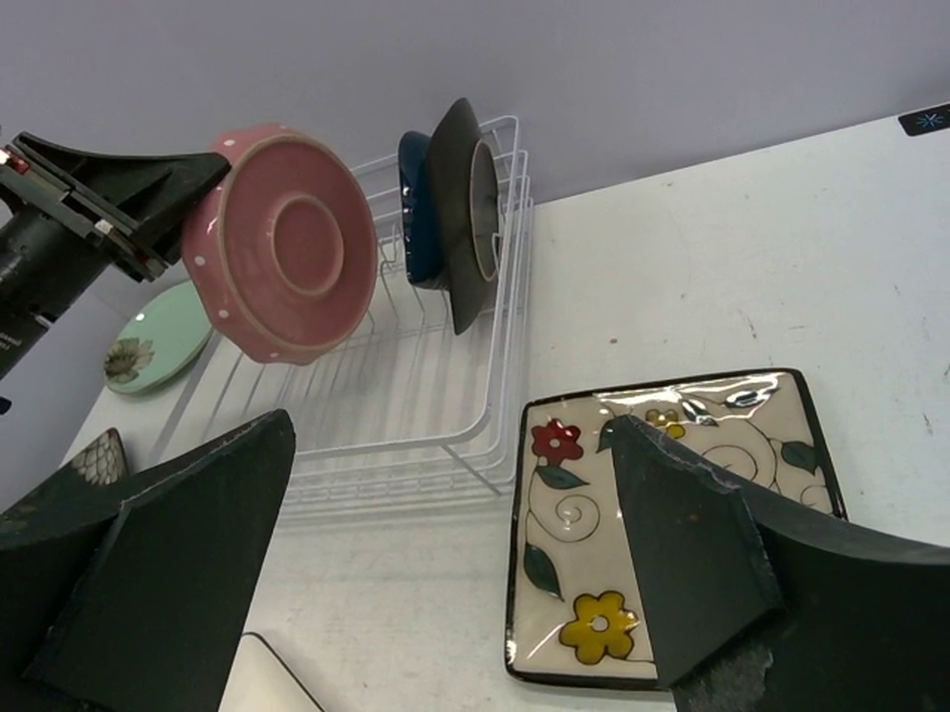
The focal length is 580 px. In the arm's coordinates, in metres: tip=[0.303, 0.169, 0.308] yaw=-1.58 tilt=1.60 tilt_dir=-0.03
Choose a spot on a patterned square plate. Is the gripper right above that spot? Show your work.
Patterned square plate: at (579, 631)
Spot straight below the gripper: (659, 682)
Error right in the image ≈ -0.041 m
Error up in the image ≈ 0.031 m
Image right, in the arm's axes = (cos(yaw), sin(yaw)) = (cos(-1.58), sin(-1.58)) = (-0.009, -1.000)
Image up, in the arm's axes = (-sin(yaw), cos(yaw)) = (1.000, -0.009)
Move = error right * image right + error up * image up = -0.041 * (-0.009, -1.000) + 0.031 * (1.000, -0.009) = (0.031, 0.041) m
Target = tip + move = (0.303, 0.169) + (0.031, 0.041) = (0.334, 0.210) m
Length of the move = sqrt(0.031^2 + 0.041^2) = 0.051 m
Lined up (within 0.02 m)? 0.051 >= 0.02, so no
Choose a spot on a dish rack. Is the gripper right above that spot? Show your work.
Dish rack: at (404, 416)
Spot straight below the gripper: (659, 682)
Error right in the image ≈ -0.189 m
Error up in the image ≈ 0.244 m
Image right, in the arm's axes = (cos(yaw), sin(yaw)) = (cos(-1.58), sin(-1.58)) = (-0.009, -1.000)
Image up, in the arm's axes = (-sin(yaw), cos(yaw)) = (1.000, -0.009)
Move = error right * image right + error up * image up = -0.189 * (-0.009, -1.000) + 0.244 * (1.000, -0.009) = (0.246, 0.187) m
Target = tip + move = (0.303, 0.169) + (0.246, 0.187) = (0.549, 0.356) m
Length of the move = sqrt(0.246^2 + 0.187^2) = 0.309 m
Lined up (within 0.02 m)? 0.309 >= 0.02, so no
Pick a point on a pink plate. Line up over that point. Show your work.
Pink plate: at (278, 245)
Spot straight below the gripper: (659, 682)
Error right in the image ≈ -0.191 m
Error up in the image ≈ 0.271 m
Image right, in the arm's axes = (cos(yaw), sin(yaw)) = (cos(-1.58), sin(-1.58)) = (-0.009, -1.000)
Image up, in the arm's axes = (-sin(yaw), cos(yaw)) = (1.000, -0.009)
Move = error right * image right + error up * image up = -0.191 * (-0.009, -1.000) + 0.271 * (1.000, -0.009) = (0.273, 0.189) m
Target = tip + move = (0.303, 0.169) + (0.273, 0.189) = (0.576, 0.358) m
Length of the move = sqrt(0.273^2 + 0.189^2) = 0.332 m
Already lined up (within 0.02 m)? 0.332 >= 0.02, so no
